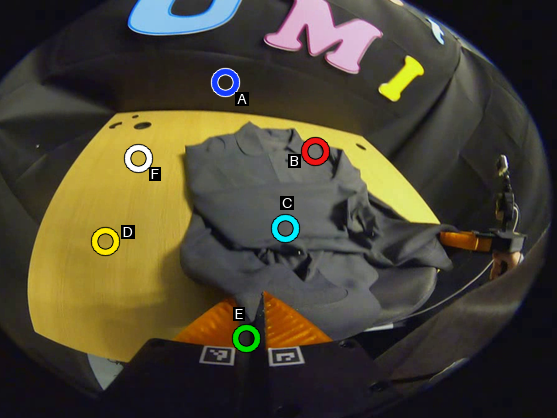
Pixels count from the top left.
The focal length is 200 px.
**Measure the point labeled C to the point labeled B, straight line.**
39.0 cm

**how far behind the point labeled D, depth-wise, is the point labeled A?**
25.6 cm

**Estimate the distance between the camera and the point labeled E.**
8.0 cm

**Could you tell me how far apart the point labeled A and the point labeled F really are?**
36.6 cm

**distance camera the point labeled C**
29.2 cm

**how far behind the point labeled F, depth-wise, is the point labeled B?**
23.0 cm

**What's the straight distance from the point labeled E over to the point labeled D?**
28.6 cm

